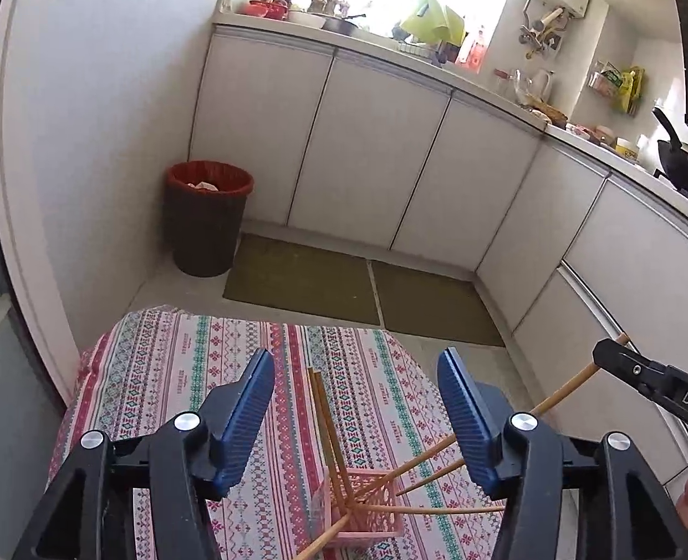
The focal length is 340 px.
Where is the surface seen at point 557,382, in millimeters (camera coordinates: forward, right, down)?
(827, 620, 306)

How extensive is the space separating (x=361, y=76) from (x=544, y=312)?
3.072ft

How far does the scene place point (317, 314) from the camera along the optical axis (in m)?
1.04

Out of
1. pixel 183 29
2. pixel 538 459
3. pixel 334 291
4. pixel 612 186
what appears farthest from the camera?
pixel 334 291

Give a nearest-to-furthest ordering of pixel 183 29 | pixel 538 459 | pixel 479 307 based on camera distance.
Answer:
1. pixel 538 459
2. pixel 183 29
3. pixel 479 307

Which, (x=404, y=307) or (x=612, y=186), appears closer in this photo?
(x=612, y=186)

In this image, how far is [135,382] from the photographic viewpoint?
1.311 feet

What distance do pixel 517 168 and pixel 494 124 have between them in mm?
203

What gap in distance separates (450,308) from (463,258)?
239mm

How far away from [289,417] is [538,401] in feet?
2.82

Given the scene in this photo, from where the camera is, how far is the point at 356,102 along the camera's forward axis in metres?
0.97

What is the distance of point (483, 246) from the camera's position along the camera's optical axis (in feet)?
4.33

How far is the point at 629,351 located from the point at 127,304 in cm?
99.8

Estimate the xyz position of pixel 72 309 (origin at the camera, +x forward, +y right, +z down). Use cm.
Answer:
(50.4, -52.5, 6.0)

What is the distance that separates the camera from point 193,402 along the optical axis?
41.3 cm

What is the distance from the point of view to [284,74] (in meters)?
0.90

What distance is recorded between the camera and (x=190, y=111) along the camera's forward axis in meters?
0.91

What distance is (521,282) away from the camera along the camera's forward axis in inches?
42.66

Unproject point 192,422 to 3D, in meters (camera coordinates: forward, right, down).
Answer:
(0.077, -0.039, 0.037)

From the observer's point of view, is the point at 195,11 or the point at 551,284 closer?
the point at 195,11

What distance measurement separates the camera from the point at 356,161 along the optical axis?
1.09 meters

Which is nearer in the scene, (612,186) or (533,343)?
(612,186)

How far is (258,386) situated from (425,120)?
110.3 centimetres
